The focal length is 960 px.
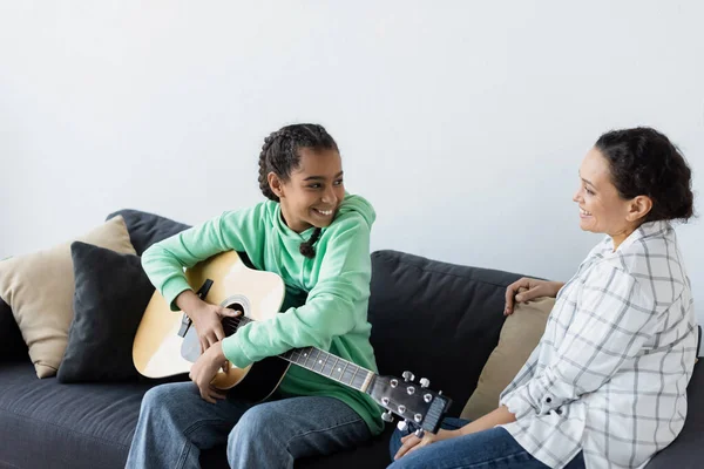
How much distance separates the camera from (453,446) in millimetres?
1838

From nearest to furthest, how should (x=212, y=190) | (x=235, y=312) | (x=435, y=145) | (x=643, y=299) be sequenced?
(x=643, y=299), (x=235, y=312), (x=435, y=145), (x=212, y=190)

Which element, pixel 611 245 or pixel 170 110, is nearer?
pixel 611 245

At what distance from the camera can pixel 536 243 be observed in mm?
2604

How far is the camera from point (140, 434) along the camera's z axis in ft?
7.14

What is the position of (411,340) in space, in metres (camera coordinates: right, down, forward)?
(0.15, 0.27, 2.46)

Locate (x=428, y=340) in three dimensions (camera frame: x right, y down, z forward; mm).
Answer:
(195, 270, 2436)

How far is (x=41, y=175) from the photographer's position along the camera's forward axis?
12.3 feet

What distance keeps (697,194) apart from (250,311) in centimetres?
112

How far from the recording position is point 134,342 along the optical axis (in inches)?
103

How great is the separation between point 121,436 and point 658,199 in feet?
4.38

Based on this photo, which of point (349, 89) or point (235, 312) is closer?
point (235, 312)

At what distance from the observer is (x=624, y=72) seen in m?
2.39

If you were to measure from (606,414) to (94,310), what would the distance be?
4.78 feet

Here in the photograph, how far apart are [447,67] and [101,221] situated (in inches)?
62.5

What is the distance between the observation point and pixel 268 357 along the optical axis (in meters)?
2.18

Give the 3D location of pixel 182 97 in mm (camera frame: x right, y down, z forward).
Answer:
(-582, -469, 3293)

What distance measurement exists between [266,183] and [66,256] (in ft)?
2.71

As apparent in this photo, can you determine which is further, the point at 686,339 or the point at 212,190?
the point at 212,190

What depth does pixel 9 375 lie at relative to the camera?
266 cm

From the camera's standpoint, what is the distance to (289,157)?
2254 millimetres

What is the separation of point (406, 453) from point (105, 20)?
2182 millimetres

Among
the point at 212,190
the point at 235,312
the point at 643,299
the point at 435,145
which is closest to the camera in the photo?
the point at 643,299
